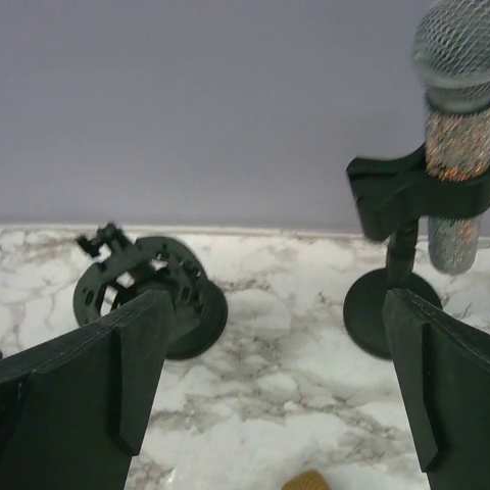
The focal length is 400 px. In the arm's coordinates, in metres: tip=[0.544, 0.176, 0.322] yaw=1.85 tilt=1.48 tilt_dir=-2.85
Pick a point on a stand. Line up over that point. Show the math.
Stand: at (394, 191)
Spot straight below the gripper: (330, 438)
Offset right in the picture ≈ 0.063 m
Offset up in the picture ≈ 0.108 m
Picture right, in the arm's axes = (cos(yaw), sin(yaw)) = (cos(1.85), sin(1.85)) = (-0.276, 0.961)
Picture up, in the arm's axes = (-sin(yaw), cos(yaw)) = (-0.961, -0.276)
Move = offset right × picture right + offset up × picture up = 0.063 × (-0.276, 0.961) + 0.108 × (-0.961, -0.276) = (-0.121, 0.031) m
Goal = tip + move = (0.544, 0.176) + (-0.121, 0.031) = (0.423, 0.207) m
Length of the move = √((-0.121)² + 0.031²) = 0.125 m
Lined up before the move (within 0.02 m)? 0.125 ≥ 0.02, so no
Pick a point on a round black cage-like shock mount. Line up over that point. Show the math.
Round black cage-like shock mount: at (131, 270)
Spot straight below the gripper: (330, 438)
Offset right in the picture ≈ -0.141 m
Offset up in the picture ≈ 0.098 m
Picture right, in the arm's axes = (cos(yaw), sin(yaw)) = (cos(1.85), sin(1.85)) = (-0.276, 0.961)
Picture up, in the arm's axes = (-sin(yaw), cos(yaw)) = (-0.961, -0.276)
Move = offset right × picture right + offset up × picture up = -0.141 × (-0.276, 0.961) + 0.098 × (-0.961, -0.276) = (-0.055, -0.163) m
Goal = tip + move = (0.544, 0.176) + (-0.055, -0.163) = (0.489, 0.013) m
Length of the move = √((-0.055)² + (-0.163)²) = 0.172 m
Lined up before the move (within 0.02 m)? 0.172 ≥ 0.02, so no
